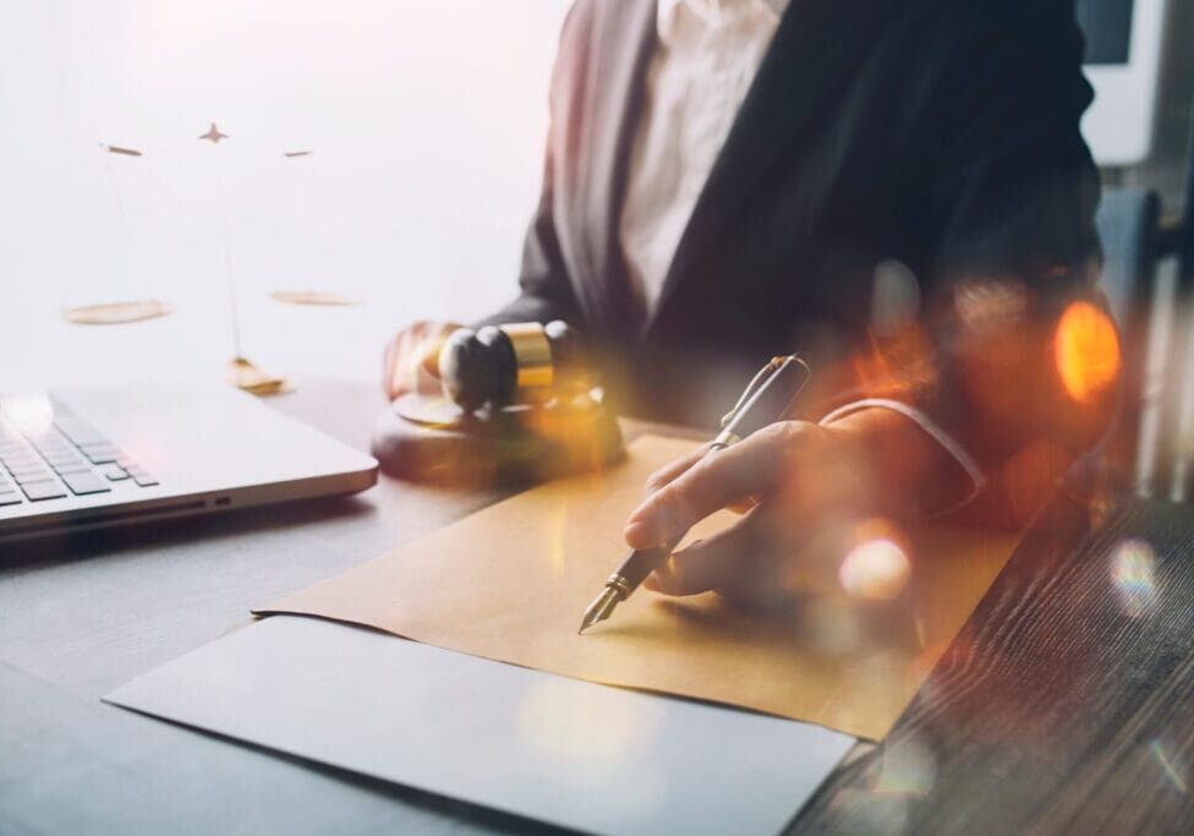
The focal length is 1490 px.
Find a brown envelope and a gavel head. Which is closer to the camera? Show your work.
Brown envelope: pixel (650, 632), depth ≈ 55.3 cm
Gavel head: pixel (511, 364), depth ≈ 76.9 cm
Compare the depths: 55.3 < 76.9
Answer: brown envelope
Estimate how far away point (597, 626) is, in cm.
55.8
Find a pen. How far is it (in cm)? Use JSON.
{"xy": [734, 427], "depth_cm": 63.7}
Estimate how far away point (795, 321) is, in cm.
99.4
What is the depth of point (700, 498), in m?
0.58
